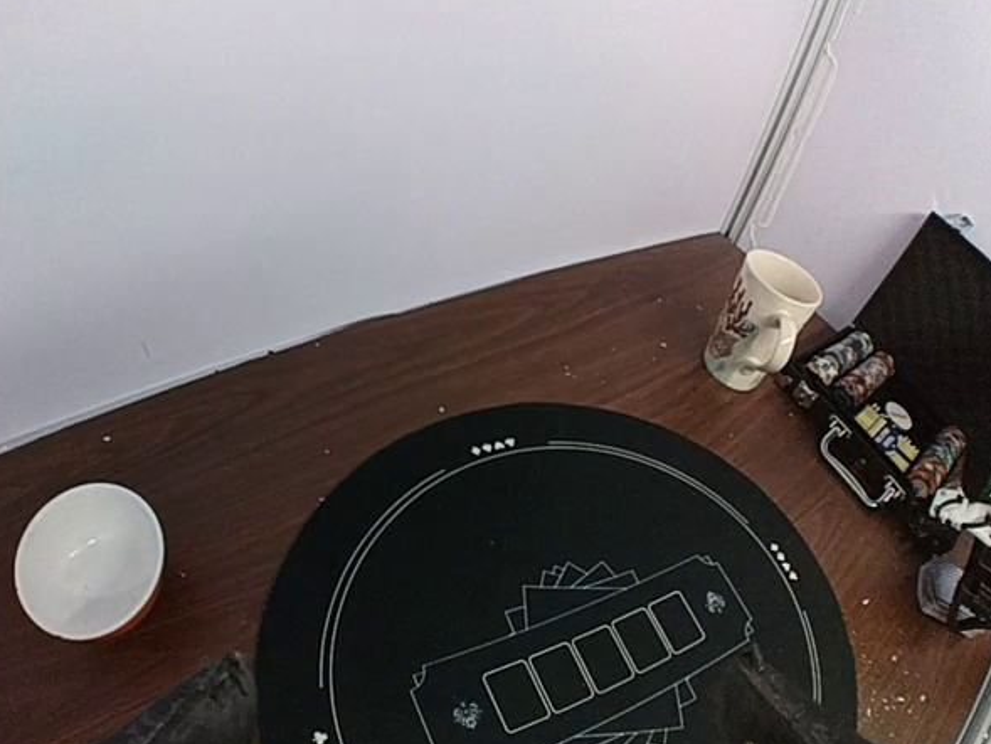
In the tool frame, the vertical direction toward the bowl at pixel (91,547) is down.
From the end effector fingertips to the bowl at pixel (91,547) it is 38 centimeters.
